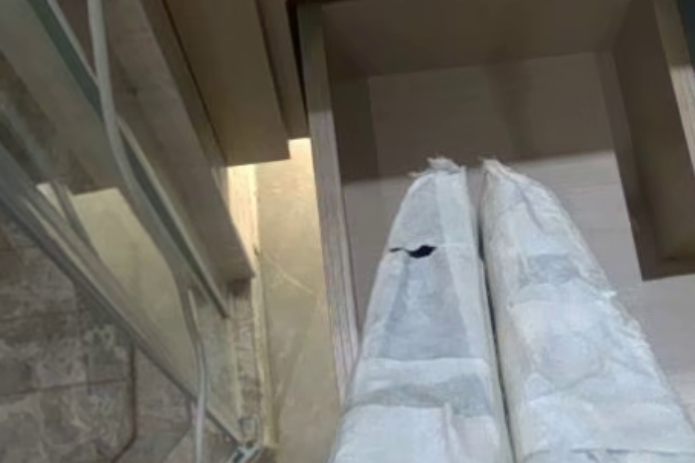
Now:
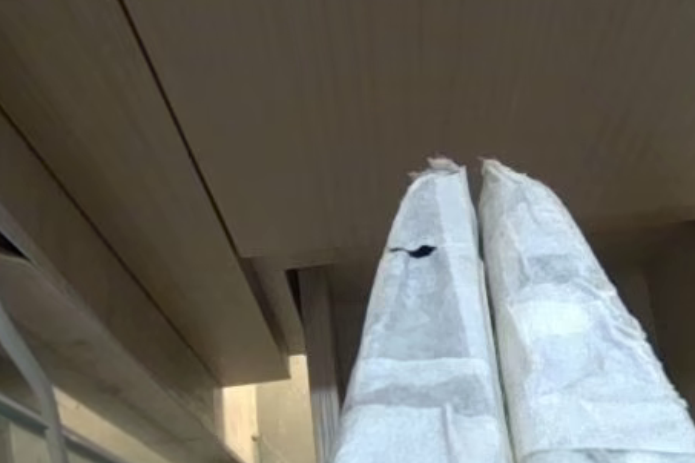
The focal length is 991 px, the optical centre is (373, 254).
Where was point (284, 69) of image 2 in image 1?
out of view
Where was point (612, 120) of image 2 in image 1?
out of view
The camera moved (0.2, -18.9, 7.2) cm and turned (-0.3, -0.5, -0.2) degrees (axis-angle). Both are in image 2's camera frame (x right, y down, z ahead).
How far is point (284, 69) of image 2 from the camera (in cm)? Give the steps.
Same point in image 1: out of view, so can't triangulate
Depth by eye ≈ 35.3 cm
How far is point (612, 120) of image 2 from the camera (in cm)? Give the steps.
Same point in image 1: out of view, so can't triangulate
Depth by eye ≈ 42.7 cm
